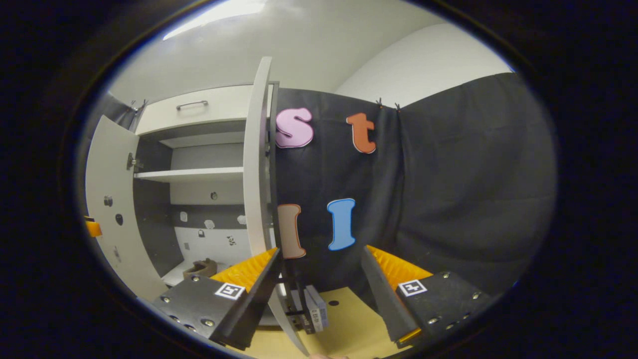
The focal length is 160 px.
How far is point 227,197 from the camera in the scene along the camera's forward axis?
22.62 inches

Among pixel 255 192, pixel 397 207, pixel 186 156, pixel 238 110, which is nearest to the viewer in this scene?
pixel 255 192

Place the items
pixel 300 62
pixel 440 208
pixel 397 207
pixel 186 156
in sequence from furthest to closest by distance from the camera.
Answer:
pixel 300 62, pixel 397 207, pixel 440 208, pixel 186 156

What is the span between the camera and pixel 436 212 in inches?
26.70

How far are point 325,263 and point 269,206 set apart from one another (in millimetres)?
621

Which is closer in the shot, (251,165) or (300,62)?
(251,165)

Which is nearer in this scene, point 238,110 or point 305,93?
point 238,110

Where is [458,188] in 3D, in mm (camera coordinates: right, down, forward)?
(680, 32, 579)

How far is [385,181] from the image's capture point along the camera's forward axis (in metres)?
0.85

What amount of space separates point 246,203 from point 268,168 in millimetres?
251

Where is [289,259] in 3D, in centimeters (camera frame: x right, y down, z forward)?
(-14.9, 43.6, 72.7)

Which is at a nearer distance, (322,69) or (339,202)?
(339,202)

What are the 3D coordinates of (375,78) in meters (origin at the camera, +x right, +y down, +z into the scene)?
(0.580, -1.222, 1.273)

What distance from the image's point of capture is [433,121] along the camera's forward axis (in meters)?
0.69

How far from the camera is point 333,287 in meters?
0.81

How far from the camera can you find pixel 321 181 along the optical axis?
0.76 metres

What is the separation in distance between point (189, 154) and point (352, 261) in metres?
1.05

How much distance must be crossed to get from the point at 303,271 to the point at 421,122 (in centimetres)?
118.4

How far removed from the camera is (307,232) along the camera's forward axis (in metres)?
0.75

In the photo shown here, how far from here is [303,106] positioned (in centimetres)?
74.9

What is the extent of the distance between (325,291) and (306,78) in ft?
8.26

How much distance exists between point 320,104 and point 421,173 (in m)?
0.71

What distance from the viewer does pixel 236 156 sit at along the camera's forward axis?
1.955ft
